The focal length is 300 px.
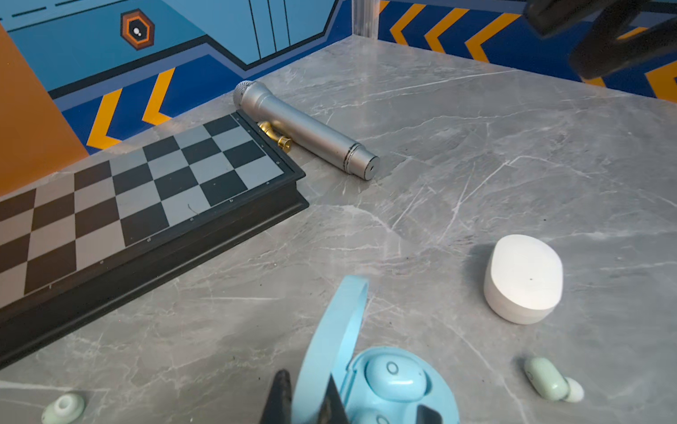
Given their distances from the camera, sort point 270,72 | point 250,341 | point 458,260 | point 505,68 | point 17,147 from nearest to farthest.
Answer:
point 250,341 < point 458,260 < point 17,147 < point 505,68 < point 270,72

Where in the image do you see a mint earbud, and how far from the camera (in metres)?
[63, 409], 0.162 metres

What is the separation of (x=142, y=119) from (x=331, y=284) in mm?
408

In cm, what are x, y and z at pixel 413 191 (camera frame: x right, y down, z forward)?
(7.2, -1.9, 31.0)

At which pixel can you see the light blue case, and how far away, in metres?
[404, 416], 0.101 metres

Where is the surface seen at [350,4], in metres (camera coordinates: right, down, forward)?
(0.020, -0.412, 0.650)

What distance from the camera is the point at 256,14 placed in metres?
0.506

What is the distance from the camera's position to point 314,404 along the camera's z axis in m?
0.075

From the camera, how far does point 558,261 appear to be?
0.720 feet

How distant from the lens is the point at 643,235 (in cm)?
26.8

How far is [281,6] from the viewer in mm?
534

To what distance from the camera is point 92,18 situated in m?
0.345

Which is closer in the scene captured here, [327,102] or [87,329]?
[87,329]

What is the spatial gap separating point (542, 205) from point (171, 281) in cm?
33.4

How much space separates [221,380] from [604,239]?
308 millimetres

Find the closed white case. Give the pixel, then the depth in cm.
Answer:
(522,277), 21.0 cm

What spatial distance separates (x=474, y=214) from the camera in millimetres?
287

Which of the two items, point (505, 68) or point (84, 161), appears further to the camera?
point (505, 68)

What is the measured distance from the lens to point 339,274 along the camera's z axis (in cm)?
24.4

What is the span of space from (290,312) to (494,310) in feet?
0.467
